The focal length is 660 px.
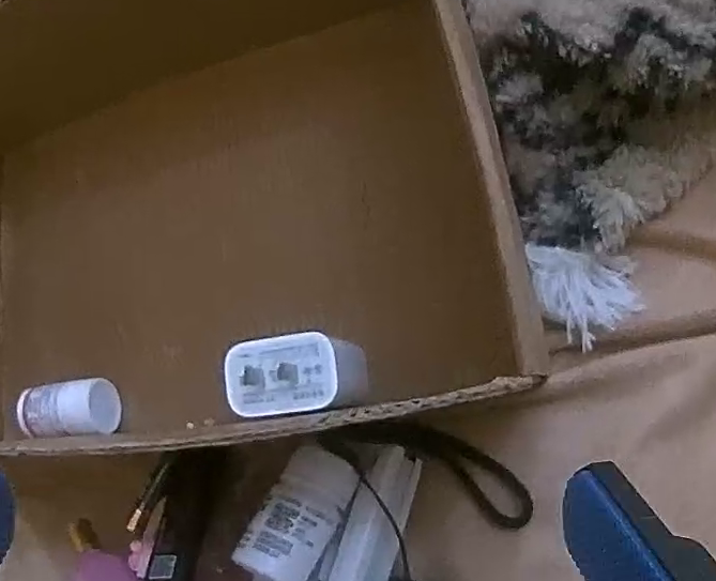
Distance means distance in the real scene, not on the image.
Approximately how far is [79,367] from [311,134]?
164mm

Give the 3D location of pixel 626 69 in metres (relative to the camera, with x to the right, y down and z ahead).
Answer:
(0.102, -0.082, 0.223)

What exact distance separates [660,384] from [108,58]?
28.1cm

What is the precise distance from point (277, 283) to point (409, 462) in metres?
0.101

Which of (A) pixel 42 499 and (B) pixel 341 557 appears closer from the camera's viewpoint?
(B) pixel 341 557

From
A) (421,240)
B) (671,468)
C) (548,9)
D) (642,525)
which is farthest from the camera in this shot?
(421,240)

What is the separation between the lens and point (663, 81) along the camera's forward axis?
0.718 ft

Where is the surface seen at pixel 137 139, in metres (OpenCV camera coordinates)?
(-0.115, -0.079, 0.325)

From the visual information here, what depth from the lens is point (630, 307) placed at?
22.8cm

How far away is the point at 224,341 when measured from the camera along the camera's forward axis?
0.939 ft

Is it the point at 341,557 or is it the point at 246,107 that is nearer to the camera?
the point at 341,557

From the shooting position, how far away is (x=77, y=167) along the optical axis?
1.103ft

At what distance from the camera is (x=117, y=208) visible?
0.322m

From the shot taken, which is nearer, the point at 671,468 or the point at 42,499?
the point at 671,468

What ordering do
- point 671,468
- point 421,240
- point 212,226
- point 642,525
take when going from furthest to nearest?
point 212,226 → point 421,240 → point 671,468 → point 642,525

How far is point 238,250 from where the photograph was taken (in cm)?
29.4

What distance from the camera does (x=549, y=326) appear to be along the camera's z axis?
0.777 feet

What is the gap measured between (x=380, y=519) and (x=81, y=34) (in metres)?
0.243

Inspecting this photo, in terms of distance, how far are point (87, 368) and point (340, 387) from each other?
151mm

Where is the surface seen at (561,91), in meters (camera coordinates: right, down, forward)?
(0.083, -0.079, 0.248)

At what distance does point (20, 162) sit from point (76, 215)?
6.5cm

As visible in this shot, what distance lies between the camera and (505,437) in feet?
0.752

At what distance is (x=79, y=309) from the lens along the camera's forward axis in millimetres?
318
